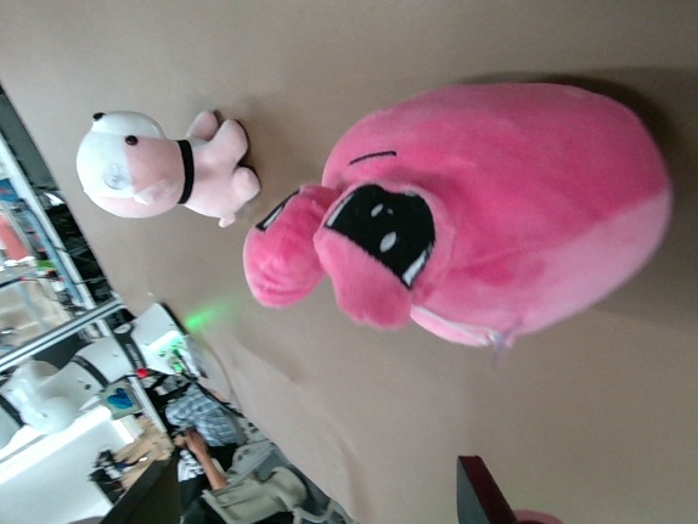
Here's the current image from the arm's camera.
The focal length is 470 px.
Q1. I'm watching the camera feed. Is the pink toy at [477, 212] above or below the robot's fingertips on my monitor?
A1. above

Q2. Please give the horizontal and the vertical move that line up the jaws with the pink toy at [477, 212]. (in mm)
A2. 62 mm right, 89 mm up

